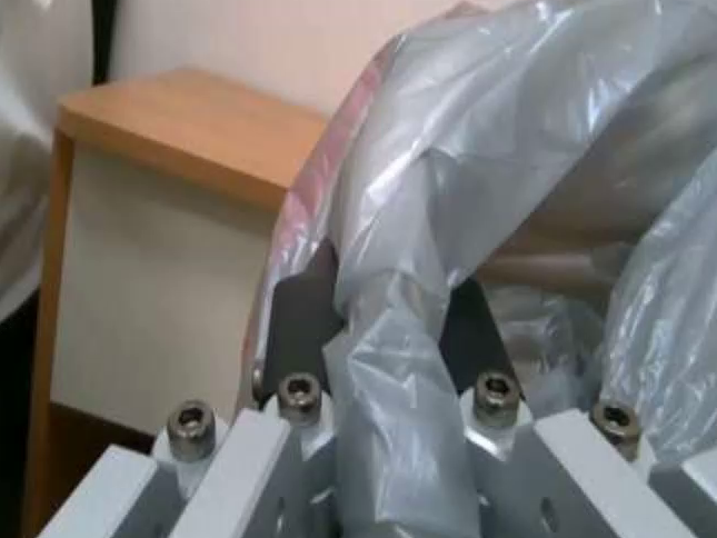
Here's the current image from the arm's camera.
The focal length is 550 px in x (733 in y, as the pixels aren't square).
Tell me how far into the scene the surface at column 409, row 78 sits, measured from the camera.
[A] 18.5 cm
[B] 12.6 cm
[B]
Identify the one closer to the camera: the surface at column 206, row 43 or the surface at column 16, row 122.
[A] the surface at column 16, row 122
[B] the surface at column 206, row 43
[A]
Estimate the camera's range to the surface at column 69, row 419.
[A] 72.7 cm
[B] 40.2 cm
[B]
Range to the surface at column 17, row 57?
[A] 23.9 cm
[B] 38.8 cm
[B]
Given 60 cm, is the surface at column 212, row 387 nearer the camera than that?
[A] Yes
[B] No
[A]
I'd like the distance from the camera to the surface at column 88, row 260.
[A] 3.9 cm
[B] 8.0 cm
[C] 34.5 cm
[D] 16.6 cm
[C]
I want to know how far the surface at column 88, row 260 is from the surface at column 17, row 57.
[A] 6.9 cm
[B] 14.7 cm
[B]
